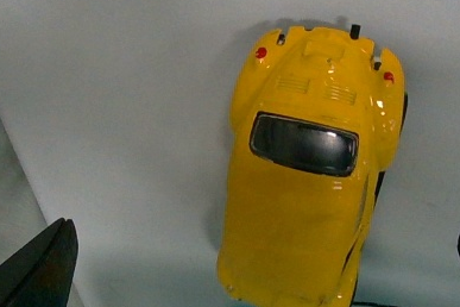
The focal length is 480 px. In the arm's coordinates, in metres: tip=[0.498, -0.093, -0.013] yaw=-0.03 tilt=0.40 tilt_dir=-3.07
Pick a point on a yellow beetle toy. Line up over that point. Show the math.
Yellow beetle toy: pixel (313, 175)
Going straight down, the gripper lands at: (286, 167)
Error right in the picture ~ 0.007 m
Error up in the picture ~ -0.001 m
Picture right, in the arm's axes = (cos(yaw), sin(yaw)) = (cos(-0.03), sin(-0.03)) = (1.000, -0.030)
Picture up, in the arm's axes = (-sin(yaw), cos(yaw)) = (0.030, 1.000)
Move = error right * picture right + error up * picture up = 0.007 * (1.000, -0.030) + (-0.001) * (0.030, 1.000) = (0.007, -0.001) m
Goal = tip + move = (0.498, -0.093) + (0.007, -0.001) = (0.505, -0.094) m
Length of the move = sqrt(0.007**2 + (-0.001)**2) = 0.007 m
Already lined up (within 0.02 m)? 0.007 < 0.02, so yes
